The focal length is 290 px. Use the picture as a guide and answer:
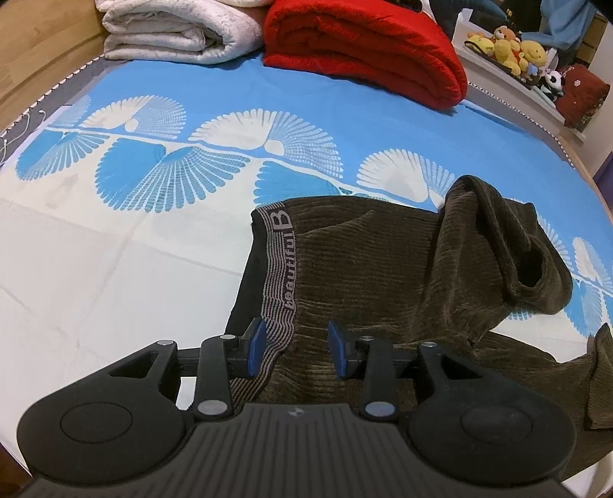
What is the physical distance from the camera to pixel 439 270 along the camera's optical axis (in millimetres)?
326

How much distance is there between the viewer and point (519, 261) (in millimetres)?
354

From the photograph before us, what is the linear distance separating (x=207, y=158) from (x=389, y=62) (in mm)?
533

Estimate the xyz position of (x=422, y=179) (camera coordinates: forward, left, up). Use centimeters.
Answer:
(46.8, -22.0, 13.6)

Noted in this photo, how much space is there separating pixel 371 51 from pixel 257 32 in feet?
1.02

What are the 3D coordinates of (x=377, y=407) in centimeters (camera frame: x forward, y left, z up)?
(6.1, -1.9, -3.7)

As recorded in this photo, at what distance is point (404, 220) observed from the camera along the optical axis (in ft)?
1.32

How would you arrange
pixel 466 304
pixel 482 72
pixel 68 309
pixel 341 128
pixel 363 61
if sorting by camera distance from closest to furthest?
pixel 68 309 < pixel 466 304 < pixel 341 128 < pixel 363 61 < pixel 482 72

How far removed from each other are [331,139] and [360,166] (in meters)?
0.08

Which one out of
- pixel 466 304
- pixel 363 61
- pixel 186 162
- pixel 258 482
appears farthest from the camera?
pixel 363 61

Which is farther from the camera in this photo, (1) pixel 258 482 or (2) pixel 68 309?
(2) pixel 68 309

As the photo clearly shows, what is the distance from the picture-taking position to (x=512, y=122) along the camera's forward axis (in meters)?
0.81

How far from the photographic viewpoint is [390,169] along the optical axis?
46.8cm

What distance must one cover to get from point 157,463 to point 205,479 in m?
0.01

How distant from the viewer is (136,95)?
52.3cm

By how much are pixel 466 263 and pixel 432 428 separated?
36.8cm

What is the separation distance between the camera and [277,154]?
17.53 inches

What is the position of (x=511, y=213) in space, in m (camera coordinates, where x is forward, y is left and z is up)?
(0.361, -0.337, 0.067)

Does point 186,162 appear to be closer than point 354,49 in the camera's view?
Yes

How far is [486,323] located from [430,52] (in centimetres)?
62.9

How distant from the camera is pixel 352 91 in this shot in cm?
62.6

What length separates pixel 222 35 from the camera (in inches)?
21.26
